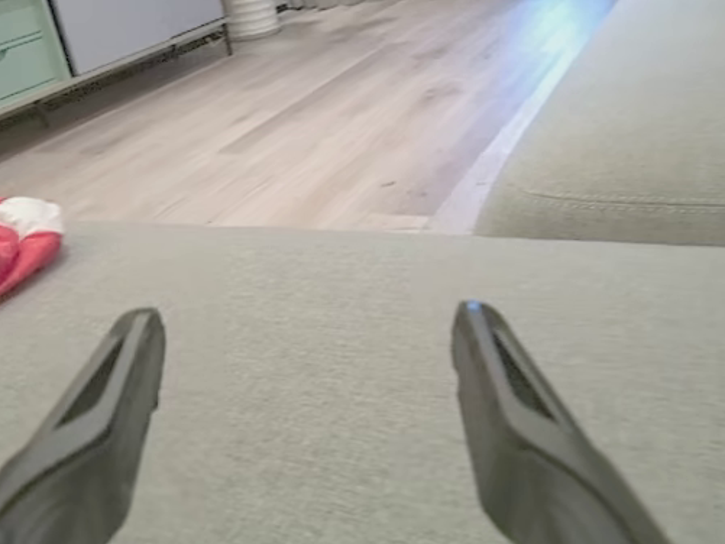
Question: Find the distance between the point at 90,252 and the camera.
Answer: Approximately 48.3 centimeters.

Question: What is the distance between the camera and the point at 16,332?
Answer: The depth is 38.1 centimeters.

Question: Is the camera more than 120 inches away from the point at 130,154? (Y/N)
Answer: N

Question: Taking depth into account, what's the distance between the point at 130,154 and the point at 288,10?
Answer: They're about 227.6 centimeters apart.

